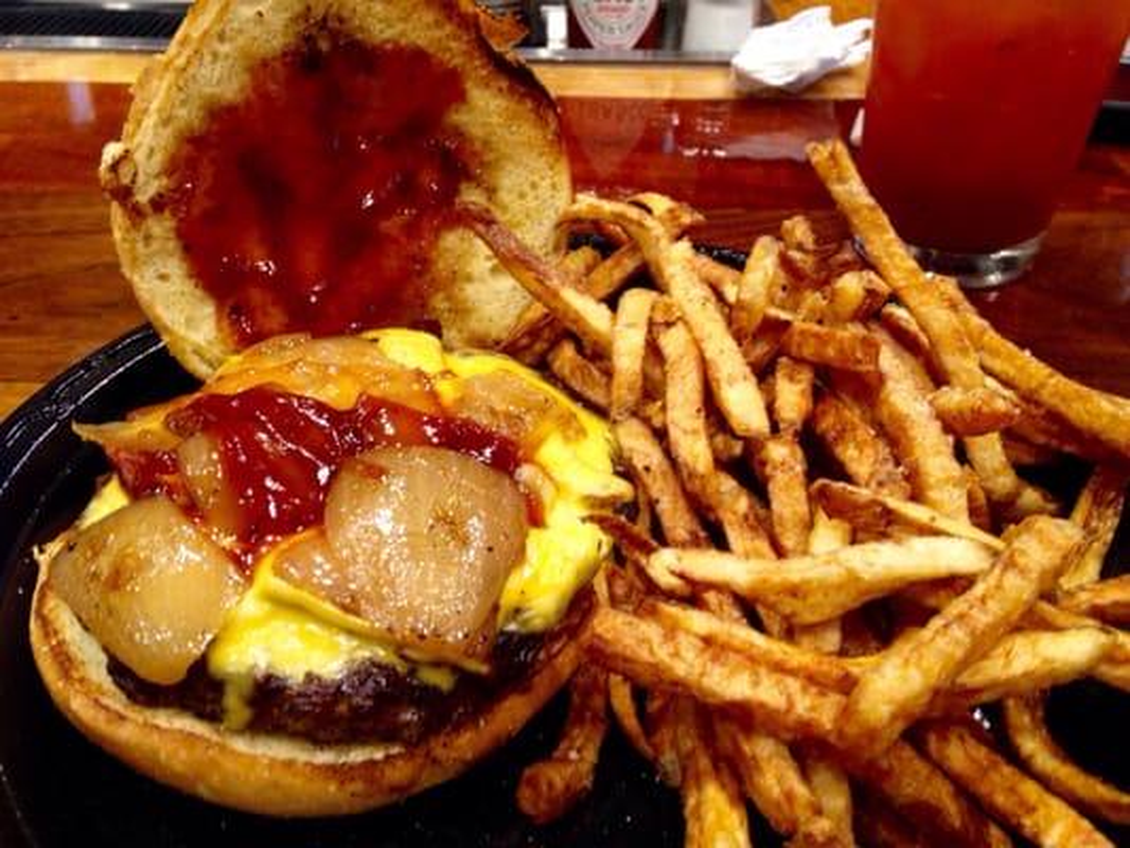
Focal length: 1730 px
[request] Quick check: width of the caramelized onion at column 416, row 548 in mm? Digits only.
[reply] 43
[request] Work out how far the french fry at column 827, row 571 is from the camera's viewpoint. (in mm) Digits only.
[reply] 358
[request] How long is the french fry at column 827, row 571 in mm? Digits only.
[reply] 69
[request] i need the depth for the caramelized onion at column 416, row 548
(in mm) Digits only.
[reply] 373
